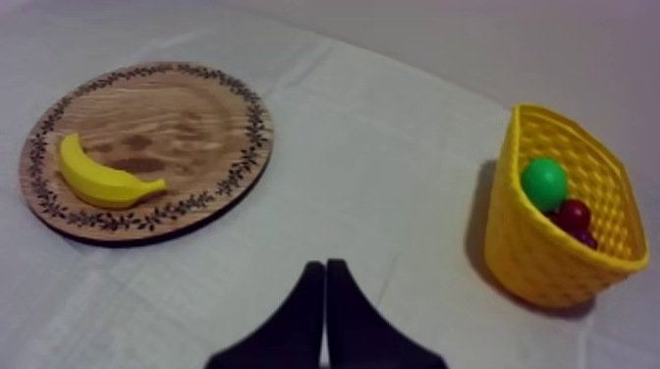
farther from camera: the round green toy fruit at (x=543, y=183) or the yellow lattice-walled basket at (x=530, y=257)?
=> Between the round green toy fruit at (x=543, y=183) and the yellow lattice-walled basket at (x=530, y=257), the object deeper in the scene is the round green toy fruit.
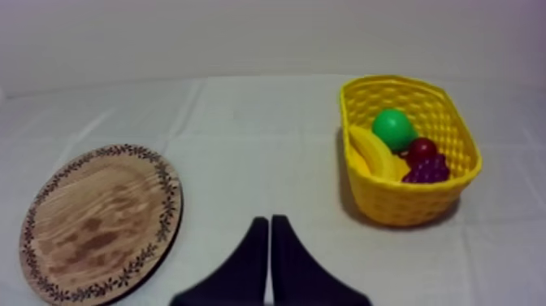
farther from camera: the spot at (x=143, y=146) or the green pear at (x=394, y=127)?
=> Between the spot at (x=143, y=146) and the green pear at (x=394, y=127), the object deeper in the scene is the spot at (x=143, y=146).
